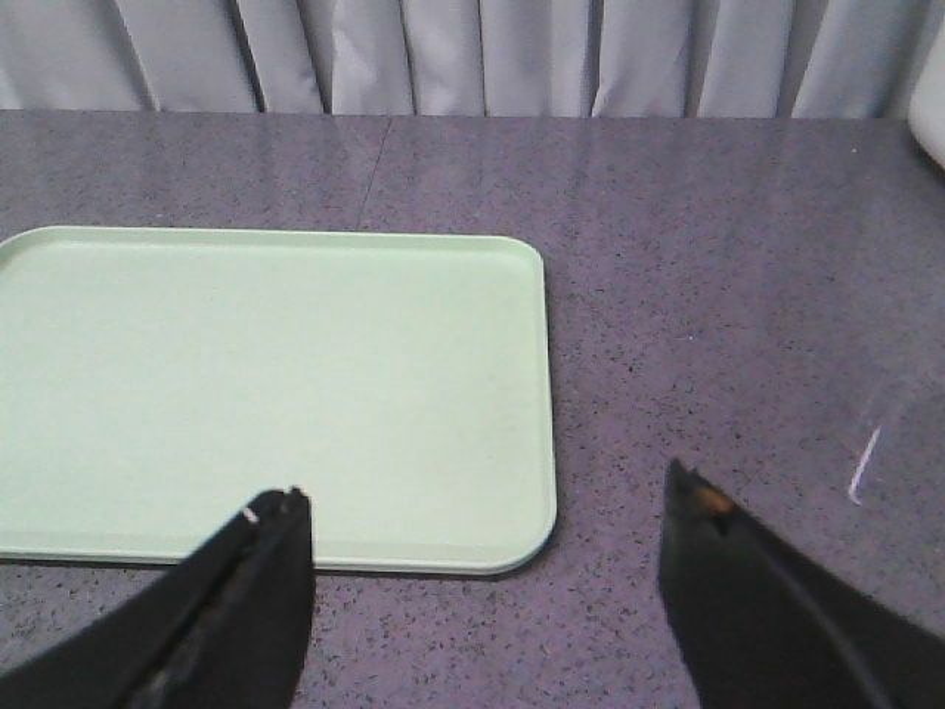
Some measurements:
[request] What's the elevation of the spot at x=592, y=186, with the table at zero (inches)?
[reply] Roughly 0.0 inches.
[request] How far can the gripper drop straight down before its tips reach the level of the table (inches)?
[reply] Roughly 7.3 inches.
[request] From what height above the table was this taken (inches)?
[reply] Roughly 11.3 inches.
